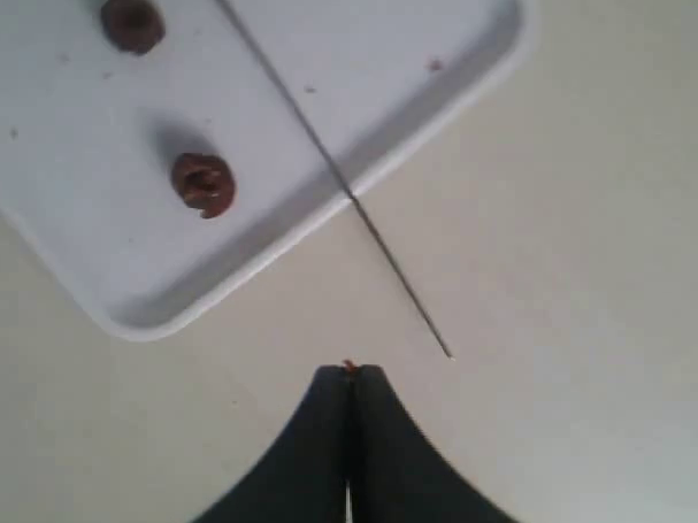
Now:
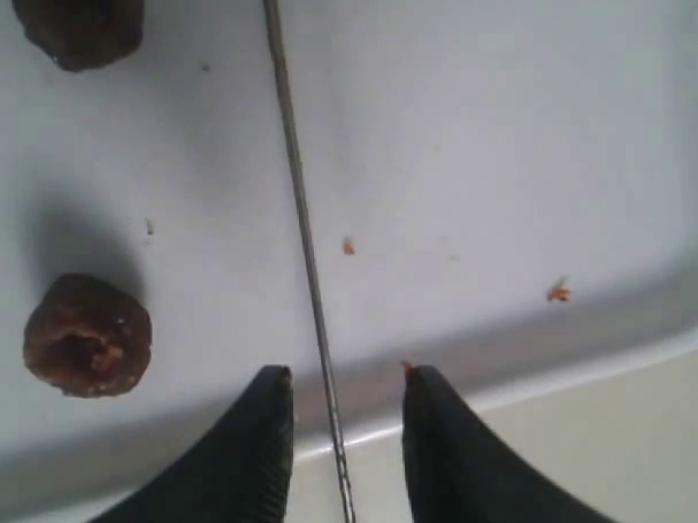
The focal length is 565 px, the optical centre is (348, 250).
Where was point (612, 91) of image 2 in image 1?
out of view
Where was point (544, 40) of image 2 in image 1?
out of view
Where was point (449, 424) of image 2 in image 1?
on the gripper
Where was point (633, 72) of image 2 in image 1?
out of view
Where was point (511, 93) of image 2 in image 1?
out of view
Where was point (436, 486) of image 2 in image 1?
on the gripper
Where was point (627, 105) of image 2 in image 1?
out of view
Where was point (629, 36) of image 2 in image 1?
out of view
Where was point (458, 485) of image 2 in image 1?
on the gripper
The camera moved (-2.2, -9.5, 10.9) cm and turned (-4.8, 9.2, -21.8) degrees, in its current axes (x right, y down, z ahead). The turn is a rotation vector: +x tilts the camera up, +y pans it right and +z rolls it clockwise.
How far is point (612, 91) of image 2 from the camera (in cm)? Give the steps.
Match in image 1: out of view, so can't triangulate
Depth: about 14.9 cm
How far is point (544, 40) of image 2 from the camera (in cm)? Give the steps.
Match in image 1: out of view, so can't triangulate
Depth: about 14.5 cm
